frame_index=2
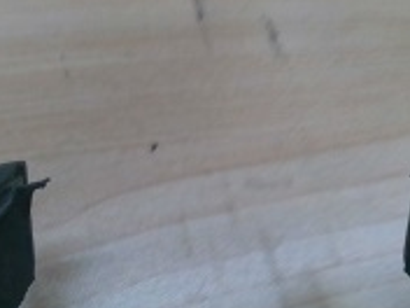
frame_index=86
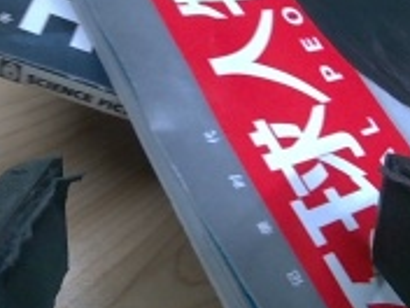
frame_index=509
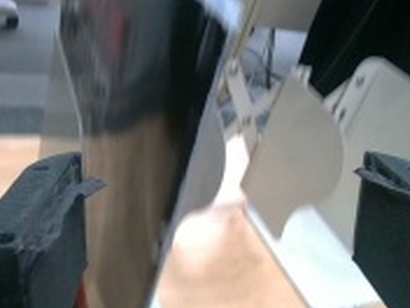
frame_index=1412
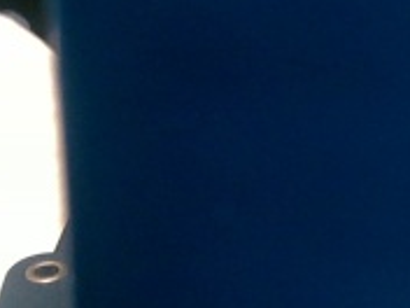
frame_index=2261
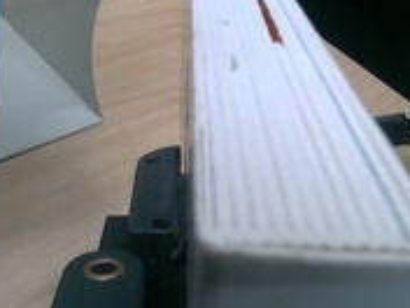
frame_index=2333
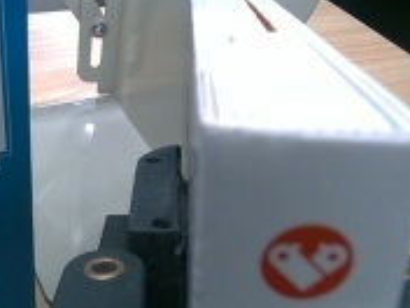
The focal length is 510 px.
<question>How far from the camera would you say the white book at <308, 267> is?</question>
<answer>5.2 cm</answer>
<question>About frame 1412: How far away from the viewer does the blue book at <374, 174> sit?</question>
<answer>4.9 cm</answer>
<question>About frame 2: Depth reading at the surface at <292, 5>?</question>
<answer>16.8 cm</answer>
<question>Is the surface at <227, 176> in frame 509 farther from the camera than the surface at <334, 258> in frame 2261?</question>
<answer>yes</answer>
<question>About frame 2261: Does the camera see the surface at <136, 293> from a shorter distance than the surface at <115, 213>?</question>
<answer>yes</answer>
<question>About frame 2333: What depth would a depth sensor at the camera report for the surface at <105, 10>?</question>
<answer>28.1 cm</answer>
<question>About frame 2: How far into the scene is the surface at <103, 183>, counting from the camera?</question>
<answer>12.9 cm</answer>
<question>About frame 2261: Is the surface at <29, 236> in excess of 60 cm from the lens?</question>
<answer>no</answer>
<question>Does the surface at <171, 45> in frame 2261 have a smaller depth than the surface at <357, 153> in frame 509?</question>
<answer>yes</answer>
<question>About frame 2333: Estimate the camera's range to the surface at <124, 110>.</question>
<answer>30.6 cm</answer>
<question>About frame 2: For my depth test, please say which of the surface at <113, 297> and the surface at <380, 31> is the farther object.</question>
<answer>the surface at <380, 31></answer>
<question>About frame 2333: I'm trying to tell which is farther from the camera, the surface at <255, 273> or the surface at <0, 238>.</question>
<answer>the surface at <0, 238></answer>
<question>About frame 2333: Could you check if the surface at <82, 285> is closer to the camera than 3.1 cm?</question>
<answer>no</answer>
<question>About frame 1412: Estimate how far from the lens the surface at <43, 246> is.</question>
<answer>36.6 cm</answer>
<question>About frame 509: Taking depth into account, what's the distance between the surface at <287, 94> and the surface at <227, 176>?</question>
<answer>14.1 cm</answer>
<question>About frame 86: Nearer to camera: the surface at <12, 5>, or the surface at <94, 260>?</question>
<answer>the surface at <12, 5></answer>
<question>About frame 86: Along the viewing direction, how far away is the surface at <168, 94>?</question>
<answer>10.9 cm</answer>
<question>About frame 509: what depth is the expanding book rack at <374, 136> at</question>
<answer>48.2 cm</answer>
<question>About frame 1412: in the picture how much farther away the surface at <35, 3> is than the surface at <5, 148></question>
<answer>121.5 cm</answer>
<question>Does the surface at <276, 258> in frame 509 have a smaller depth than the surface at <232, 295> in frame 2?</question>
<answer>no</answer>
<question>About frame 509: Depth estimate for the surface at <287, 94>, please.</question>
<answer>43.9 cm</answer>
